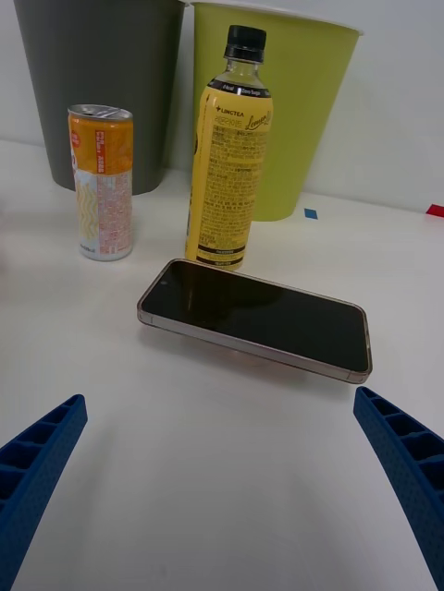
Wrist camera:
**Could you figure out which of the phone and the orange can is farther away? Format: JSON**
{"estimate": "orange can"}

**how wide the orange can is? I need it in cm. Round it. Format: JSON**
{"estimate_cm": 5}

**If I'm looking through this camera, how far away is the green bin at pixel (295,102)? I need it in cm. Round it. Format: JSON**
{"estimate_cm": 42}

